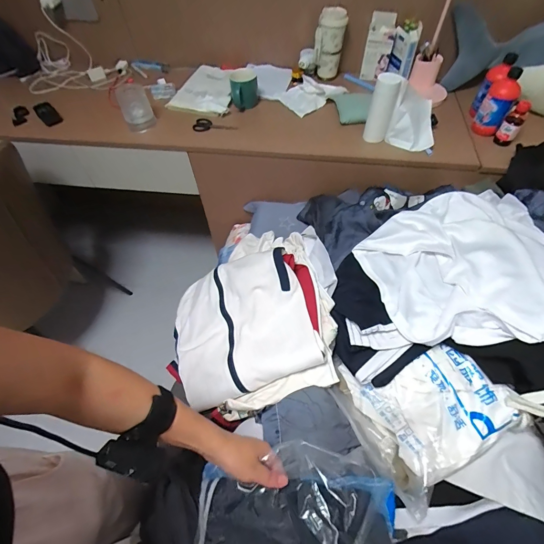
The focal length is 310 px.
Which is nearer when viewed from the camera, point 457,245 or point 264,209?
point 457,245

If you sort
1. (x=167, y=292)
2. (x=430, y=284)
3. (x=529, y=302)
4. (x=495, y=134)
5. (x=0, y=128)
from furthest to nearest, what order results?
(x=167, y=292) → (x=0, y=128) → (x=495, y=134) → (x=430, y=284) → (x=529, y=302)

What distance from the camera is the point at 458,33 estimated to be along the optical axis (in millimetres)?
936

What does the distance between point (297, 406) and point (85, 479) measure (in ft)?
1.140

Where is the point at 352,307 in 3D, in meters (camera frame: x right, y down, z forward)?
(0.161, 0.071, 0.626)

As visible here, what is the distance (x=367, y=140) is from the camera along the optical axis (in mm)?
899

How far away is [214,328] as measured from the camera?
710 mm

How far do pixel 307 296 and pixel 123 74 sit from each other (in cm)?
106.6

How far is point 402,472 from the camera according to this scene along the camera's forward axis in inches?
19.34

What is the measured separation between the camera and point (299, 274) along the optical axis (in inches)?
27.02

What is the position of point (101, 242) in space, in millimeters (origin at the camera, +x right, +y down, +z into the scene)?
(-966, -166, 1767)

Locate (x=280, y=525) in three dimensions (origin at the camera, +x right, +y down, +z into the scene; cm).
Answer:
(1.1, 34.8, 42.9)

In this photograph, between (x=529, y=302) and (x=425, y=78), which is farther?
(x=425, y=78)

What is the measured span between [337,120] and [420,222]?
0.438 m

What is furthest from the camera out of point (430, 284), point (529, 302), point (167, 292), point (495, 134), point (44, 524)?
point (167, 292)

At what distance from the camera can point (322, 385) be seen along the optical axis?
1.841 ft

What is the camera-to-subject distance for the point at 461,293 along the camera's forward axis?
0.584 m

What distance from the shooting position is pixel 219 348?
676 mm

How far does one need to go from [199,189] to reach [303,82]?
50.5 cm

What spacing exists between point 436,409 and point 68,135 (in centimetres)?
116.2

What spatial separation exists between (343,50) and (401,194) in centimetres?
60.8

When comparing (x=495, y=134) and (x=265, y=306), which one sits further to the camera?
(x=495, y=134)

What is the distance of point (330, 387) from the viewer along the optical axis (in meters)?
0.584
